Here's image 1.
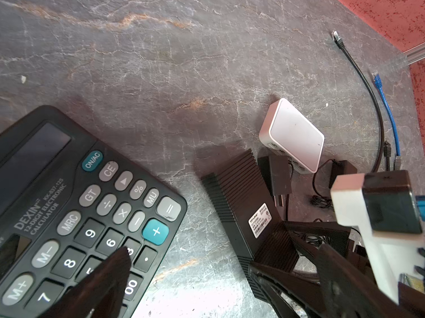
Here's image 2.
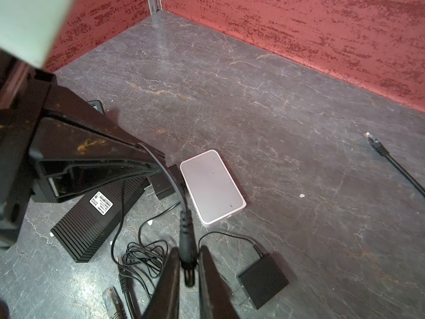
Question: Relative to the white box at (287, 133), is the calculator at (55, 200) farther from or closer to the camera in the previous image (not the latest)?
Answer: Closer

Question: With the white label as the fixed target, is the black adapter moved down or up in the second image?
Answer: Up

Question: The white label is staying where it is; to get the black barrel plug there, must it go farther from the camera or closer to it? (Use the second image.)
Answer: Farther

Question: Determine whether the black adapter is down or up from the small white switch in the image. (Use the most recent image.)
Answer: Down

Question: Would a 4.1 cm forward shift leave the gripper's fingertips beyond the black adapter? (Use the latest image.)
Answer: No

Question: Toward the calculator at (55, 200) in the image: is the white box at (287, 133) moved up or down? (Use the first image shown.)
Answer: Down

